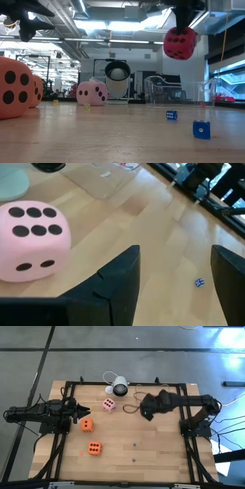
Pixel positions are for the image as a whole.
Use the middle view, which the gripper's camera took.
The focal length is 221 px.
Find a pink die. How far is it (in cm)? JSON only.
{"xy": [25, 237], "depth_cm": 27.1}
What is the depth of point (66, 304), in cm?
3.7
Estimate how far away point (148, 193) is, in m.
0.750
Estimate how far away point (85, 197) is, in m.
0.549
